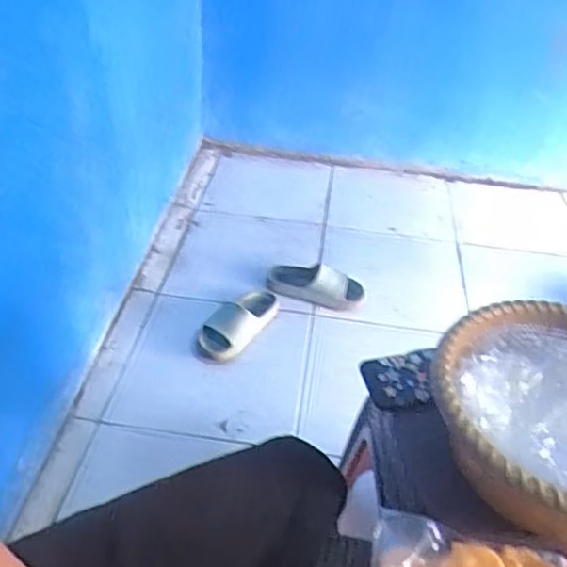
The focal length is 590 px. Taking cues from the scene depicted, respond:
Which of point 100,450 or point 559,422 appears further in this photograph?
point 100,450

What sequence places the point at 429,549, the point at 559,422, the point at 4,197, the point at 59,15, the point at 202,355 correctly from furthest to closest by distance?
the point at 202,355 > the point at 59,15 > the point at 4,197 > the point at 559,422 > the point at 429,549

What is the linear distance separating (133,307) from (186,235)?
34.7 centimetres

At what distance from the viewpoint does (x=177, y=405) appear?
130.0 cm

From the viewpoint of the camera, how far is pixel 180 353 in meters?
1.416

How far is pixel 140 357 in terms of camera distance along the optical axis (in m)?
1.385

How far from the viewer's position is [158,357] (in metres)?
1.399

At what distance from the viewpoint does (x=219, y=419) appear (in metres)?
1.265

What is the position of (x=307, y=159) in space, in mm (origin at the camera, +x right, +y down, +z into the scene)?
(86, -444, 2103)

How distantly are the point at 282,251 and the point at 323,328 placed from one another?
337mm

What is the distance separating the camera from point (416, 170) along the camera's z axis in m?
2.104

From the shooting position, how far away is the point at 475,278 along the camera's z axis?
5.706 feet

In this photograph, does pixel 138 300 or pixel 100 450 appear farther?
pixel 138 300

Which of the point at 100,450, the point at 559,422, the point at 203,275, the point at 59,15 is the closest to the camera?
the point at 559,422

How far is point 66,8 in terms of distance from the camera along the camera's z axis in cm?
102.7

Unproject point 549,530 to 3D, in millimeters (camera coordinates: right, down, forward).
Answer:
(266, 247, 590)

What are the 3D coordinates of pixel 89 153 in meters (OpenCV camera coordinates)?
(-0.368, -0.247, 1.114)

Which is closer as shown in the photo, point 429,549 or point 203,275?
point 429,549

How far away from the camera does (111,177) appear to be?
1.245 metres

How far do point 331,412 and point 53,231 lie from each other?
2.191 ft

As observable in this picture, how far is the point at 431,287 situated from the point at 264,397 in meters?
0.711

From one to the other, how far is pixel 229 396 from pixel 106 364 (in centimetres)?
29.6

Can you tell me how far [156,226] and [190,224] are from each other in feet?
0.415
